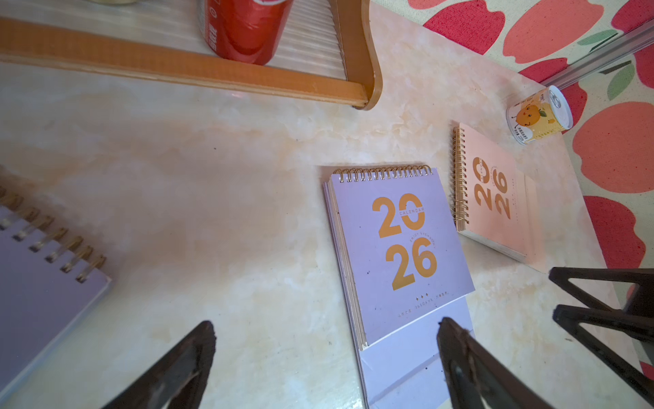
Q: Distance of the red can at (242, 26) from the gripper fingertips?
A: The red can at (242, 26) is 18.2 centimetres away.
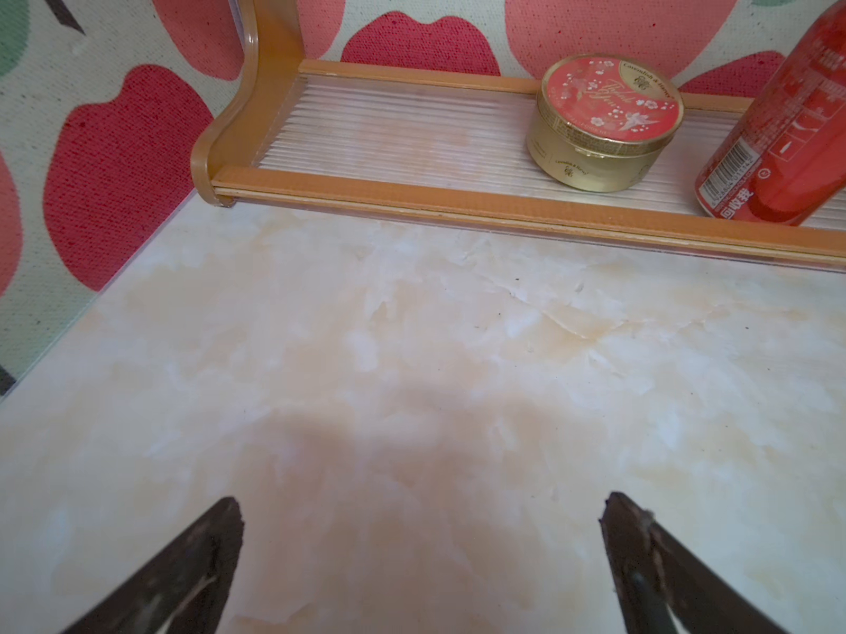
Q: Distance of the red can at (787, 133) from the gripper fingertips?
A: The red can at (787, 133) is 26.0 centimetres away.
